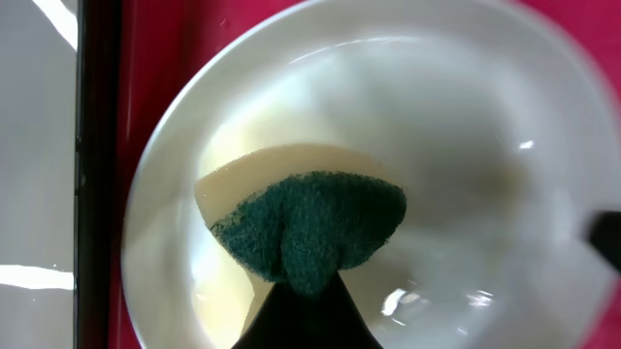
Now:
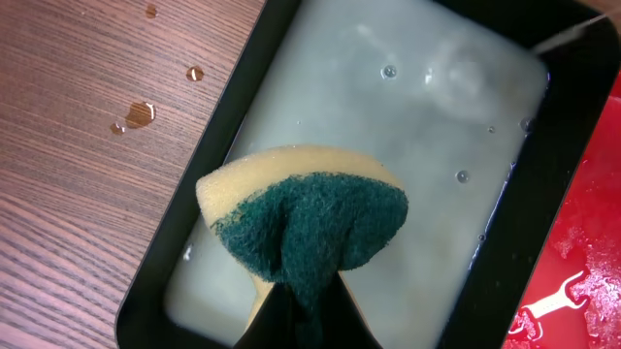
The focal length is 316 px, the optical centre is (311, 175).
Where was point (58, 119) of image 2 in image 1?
out of view
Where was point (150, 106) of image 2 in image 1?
out of view
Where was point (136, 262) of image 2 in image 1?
out of view
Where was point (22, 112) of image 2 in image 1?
out of view
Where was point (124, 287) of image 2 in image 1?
out of view
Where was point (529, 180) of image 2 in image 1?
[110, 125]
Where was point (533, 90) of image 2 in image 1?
out of view
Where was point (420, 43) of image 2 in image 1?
out of view
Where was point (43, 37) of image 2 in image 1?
out of view
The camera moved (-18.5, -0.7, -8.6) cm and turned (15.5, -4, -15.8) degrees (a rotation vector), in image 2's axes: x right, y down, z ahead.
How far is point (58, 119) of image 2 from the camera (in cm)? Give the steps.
In image 1: out of view, so can't triangulate
Depth by eye ≈ 19.0 cm
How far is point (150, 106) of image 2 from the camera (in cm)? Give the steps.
In image 1: out of view, so can't triangulate
Depth by eye ≈ 19.4 cm
